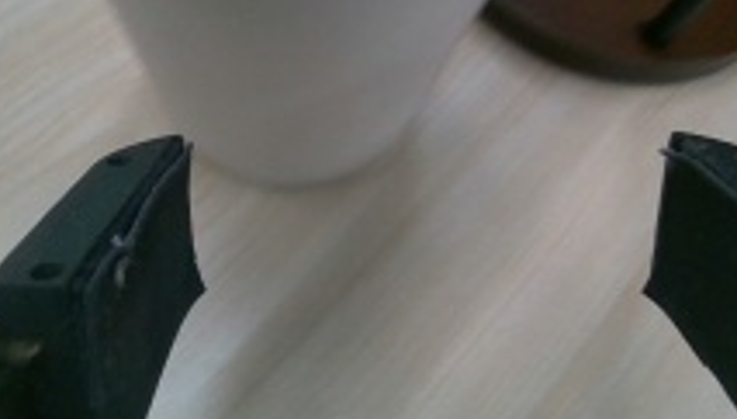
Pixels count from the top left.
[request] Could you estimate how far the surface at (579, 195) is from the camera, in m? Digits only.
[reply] 0.178
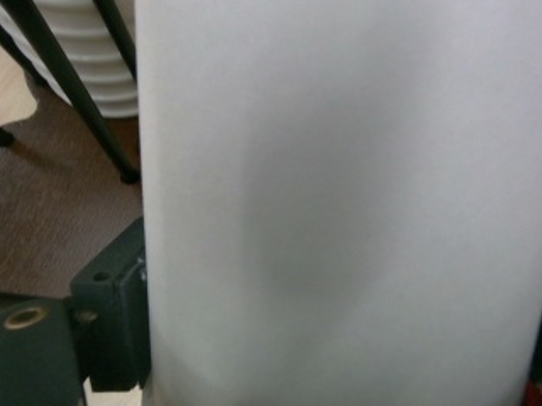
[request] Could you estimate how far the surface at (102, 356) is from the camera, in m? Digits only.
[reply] 0.069
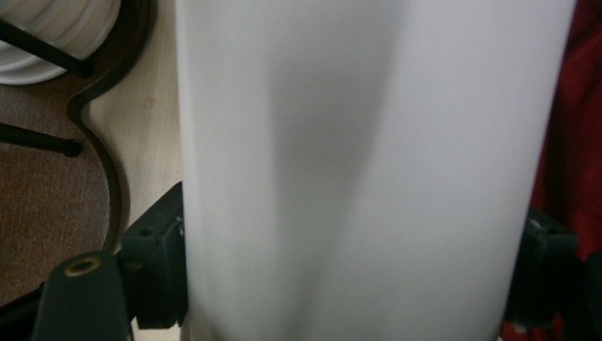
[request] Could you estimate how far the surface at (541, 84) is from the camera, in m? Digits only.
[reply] 0.052
